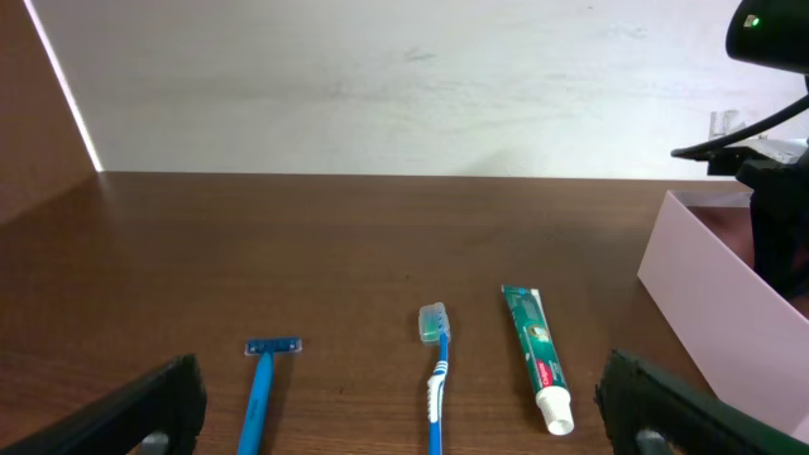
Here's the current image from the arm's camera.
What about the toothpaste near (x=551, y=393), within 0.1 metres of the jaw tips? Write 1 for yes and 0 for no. 0
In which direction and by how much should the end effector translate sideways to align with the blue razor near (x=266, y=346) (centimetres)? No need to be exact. left by 11 centimetres
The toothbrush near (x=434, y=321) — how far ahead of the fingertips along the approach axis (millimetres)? around 202 millimetres
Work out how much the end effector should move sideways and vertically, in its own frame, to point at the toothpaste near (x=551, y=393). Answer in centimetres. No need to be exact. right by 10 centimetres / down by 14 centimetres
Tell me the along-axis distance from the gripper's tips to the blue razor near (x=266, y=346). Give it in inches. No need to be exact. around 7 inches
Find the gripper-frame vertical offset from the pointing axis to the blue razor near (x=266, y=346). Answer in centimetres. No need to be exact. down by 16 centimetres
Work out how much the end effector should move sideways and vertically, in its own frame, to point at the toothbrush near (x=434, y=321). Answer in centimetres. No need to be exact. right by 2 centimetres / down by 15 centimetres
